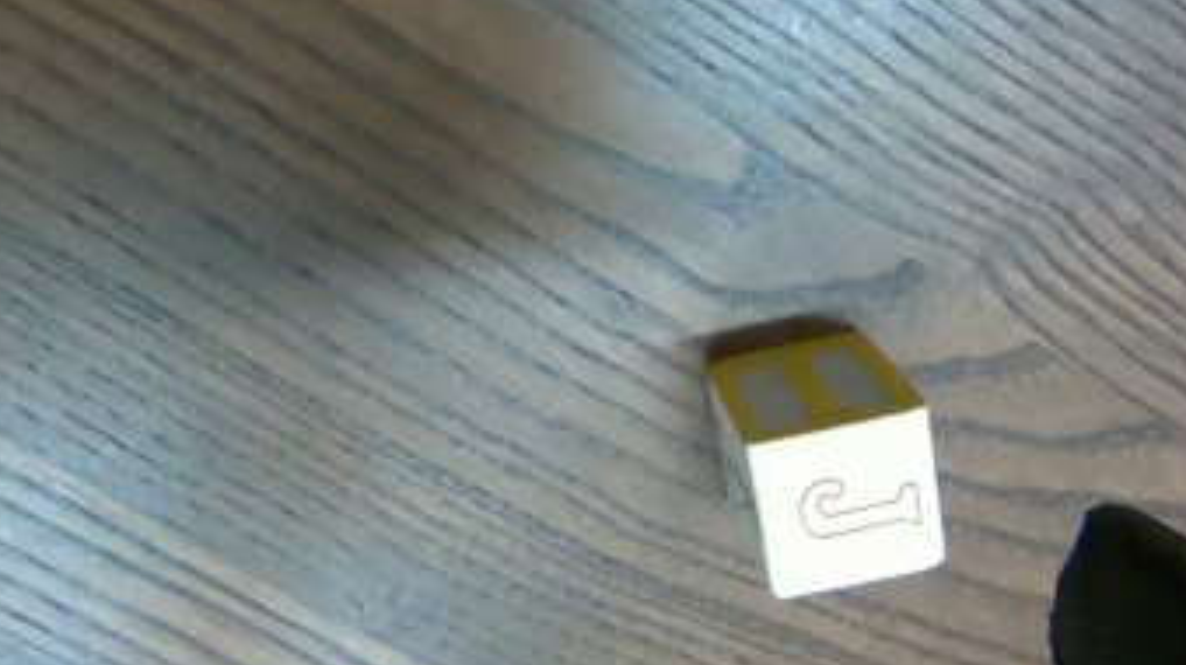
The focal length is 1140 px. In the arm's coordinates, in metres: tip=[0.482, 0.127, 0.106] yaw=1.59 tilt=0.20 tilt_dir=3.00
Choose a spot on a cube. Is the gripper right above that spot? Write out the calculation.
Cube: pixel (816, 407)
Spot straight below the gripper: (429, 199)
Gap right in the picture: about 0.063 m
Gap up in the picture: about -0.029 m
Picture right, in the arm's axes = (cos(yaw), sin(yaw)) = (cos(1.59), sin(1.59)) = (-0.019, 1.000)
Picture up, in the arm's axes = (-sin(yaw), cos(yaw)) = (-1.000, -0.019)
Move = gap right * picture right + gap up * picture up = 0.063 * (-0.019, 1.000) + (-0.029) * (-1.000, -0.019) = (0.028, 0.064) m
Goal = tip + move = (0.482, 0.127) + (0.028, 0.064) = (0.510, 0.191) m
Distance to move = sqrt(0.028^2 + 0.064^2) = 0.070 m
Lined up (within 0.02 m)? 0.070 >= 0.02, so no
